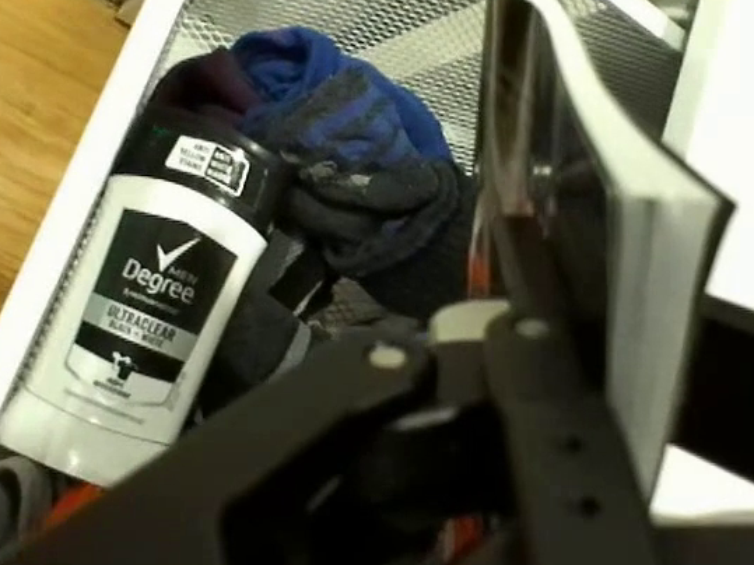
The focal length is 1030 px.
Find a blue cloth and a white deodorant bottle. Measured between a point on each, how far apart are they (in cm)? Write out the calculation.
Blue cloth: pixel (287, 58), depth ≈ 47.6 cm
White deodorant bottle: pixel (195, 188), depth ≈ 40.1 cm
Gap across the image ≈ 6.7 cm
Depth gap = 47.6 − 40.1 = 7.5 cm
Distance = √(gap across the image² + depth gap²) = √(6.7² + 7.5²) = 10.1 cm
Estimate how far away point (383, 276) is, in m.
0.459
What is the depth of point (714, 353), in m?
0.124
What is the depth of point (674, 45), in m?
0.440
